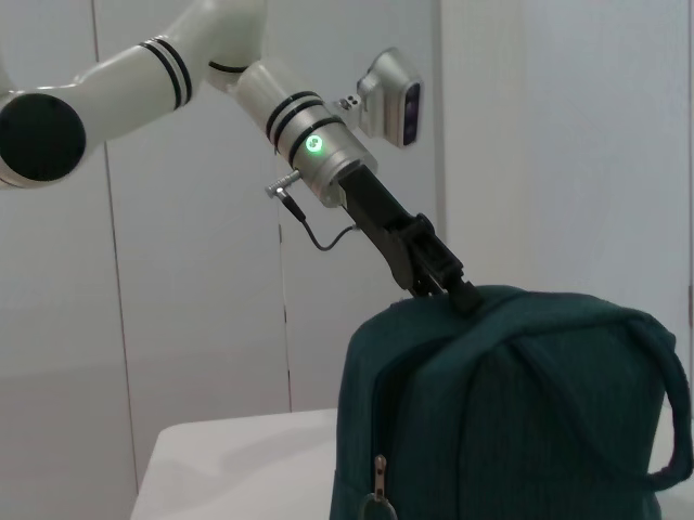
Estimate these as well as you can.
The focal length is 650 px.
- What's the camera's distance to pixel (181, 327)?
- 1.56 m
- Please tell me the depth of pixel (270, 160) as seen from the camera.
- 1.48 m
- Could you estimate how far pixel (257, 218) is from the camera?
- 1.51 m
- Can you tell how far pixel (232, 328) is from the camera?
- 1.56 m
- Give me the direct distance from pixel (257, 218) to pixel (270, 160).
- 0.14 m
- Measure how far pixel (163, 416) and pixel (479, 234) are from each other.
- 0.88 m
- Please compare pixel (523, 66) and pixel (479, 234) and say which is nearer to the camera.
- Pixel (523, 66)
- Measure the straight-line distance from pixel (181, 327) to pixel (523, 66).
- 0.97 m
